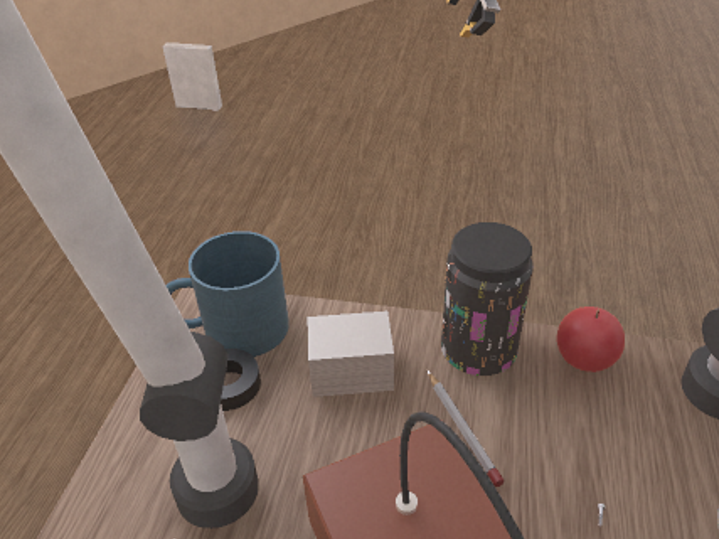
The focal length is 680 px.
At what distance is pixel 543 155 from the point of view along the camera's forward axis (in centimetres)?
227.6

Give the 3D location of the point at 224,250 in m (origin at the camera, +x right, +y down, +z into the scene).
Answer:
(-0.141, -0.021, 0.716)

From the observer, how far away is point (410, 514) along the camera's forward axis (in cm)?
49.4

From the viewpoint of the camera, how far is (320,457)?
0.614m

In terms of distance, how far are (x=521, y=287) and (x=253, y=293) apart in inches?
9.86

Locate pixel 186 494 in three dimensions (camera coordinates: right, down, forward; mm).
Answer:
(-139, 180, 552)

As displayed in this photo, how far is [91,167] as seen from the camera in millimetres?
369

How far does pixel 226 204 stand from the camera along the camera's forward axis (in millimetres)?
2113

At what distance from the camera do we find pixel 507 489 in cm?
58.3

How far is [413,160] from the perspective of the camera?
2.273 meters

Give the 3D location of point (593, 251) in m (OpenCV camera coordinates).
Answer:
(0.659, -0.051, 1.895)

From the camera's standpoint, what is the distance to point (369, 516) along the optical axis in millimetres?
494

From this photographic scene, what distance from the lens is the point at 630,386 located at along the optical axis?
2.169ft

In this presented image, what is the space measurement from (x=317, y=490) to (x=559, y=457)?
0.231 metres
